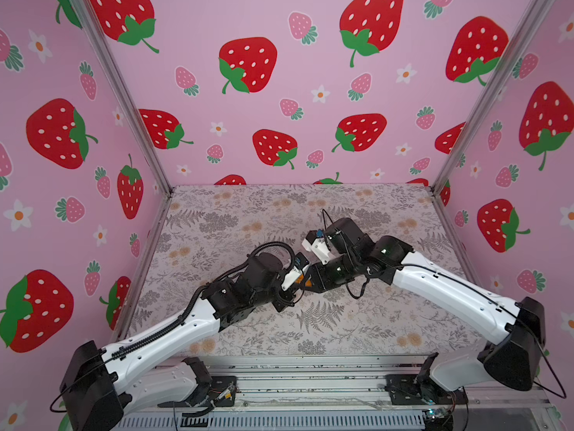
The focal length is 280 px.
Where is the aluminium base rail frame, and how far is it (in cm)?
(347, 394), 75.5 cm
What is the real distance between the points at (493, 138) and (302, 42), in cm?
69.6
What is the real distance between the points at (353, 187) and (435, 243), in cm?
39.8
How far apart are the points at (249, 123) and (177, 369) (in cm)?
80.2
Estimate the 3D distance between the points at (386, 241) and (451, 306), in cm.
15.2
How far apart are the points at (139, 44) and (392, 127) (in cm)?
87.0
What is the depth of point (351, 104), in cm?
98.3
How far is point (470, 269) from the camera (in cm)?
104.7
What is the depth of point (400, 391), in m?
0.749
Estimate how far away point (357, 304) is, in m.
0.913
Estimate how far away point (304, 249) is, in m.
0.711
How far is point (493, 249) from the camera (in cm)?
93.2
